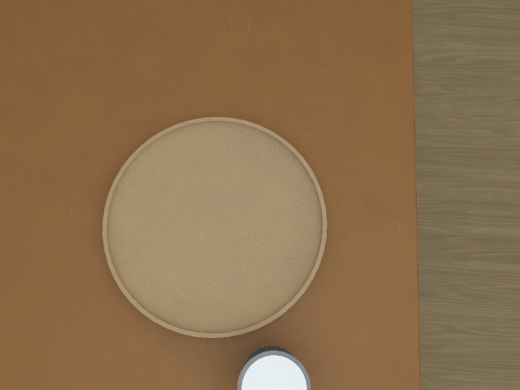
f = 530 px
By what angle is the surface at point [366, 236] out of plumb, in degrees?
around 90 deg
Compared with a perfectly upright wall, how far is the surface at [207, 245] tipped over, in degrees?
around 90 deg
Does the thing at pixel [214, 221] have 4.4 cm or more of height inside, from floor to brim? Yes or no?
no
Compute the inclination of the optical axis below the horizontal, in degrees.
around 76 deg
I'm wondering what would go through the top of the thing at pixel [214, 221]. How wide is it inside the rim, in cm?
around 24.6 cm
